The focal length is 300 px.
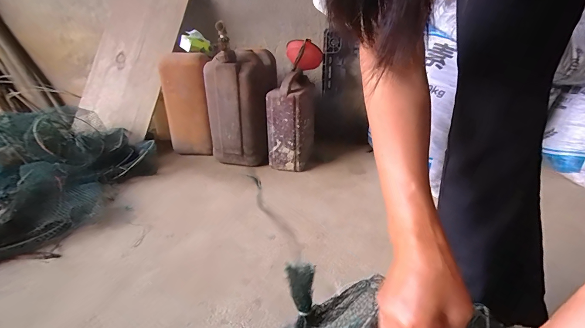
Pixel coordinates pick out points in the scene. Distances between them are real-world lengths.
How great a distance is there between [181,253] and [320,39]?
3.765ft

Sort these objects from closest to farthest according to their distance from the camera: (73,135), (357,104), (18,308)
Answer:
(18,308), (73,135), (357,104)

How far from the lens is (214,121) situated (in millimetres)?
1142

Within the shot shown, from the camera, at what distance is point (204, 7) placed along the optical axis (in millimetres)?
1347

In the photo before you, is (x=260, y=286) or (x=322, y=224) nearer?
(x=260, y=286)

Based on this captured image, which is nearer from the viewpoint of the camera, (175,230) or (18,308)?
(18,308)

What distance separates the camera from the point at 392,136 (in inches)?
12.99

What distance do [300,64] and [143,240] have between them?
88.2 cm

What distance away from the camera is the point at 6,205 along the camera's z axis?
766 millimetres

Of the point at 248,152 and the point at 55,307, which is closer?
the point at 55,307

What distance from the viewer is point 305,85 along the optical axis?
1.171 m

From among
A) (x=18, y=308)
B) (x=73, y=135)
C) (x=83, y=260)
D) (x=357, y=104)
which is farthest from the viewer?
(x=357, y=104)

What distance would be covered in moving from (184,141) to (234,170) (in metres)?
0.282

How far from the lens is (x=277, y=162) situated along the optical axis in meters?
1.193

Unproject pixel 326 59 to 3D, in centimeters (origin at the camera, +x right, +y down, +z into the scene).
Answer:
(16.2, -49.8, 140.9)

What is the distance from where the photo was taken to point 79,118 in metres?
1.124

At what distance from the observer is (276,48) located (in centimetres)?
144.5

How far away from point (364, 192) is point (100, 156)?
3.087ft

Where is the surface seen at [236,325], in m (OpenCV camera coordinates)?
(-0.110, 0.322, 0.590)

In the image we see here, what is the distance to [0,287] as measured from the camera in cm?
65.0

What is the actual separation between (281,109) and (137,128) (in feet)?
2.180

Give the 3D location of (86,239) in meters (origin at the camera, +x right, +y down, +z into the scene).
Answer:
(-0.553, 0.203, 0.798)

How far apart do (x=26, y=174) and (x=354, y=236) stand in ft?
3.095
